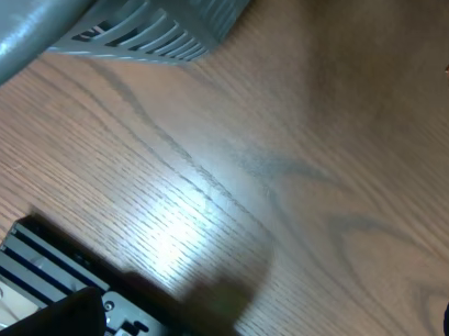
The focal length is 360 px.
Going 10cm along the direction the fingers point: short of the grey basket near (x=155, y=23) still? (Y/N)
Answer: N.
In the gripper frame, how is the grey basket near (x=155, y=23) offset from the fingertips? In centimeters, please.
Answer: It's 4.7cm left, 6.7cm up and 8.6cm forward.
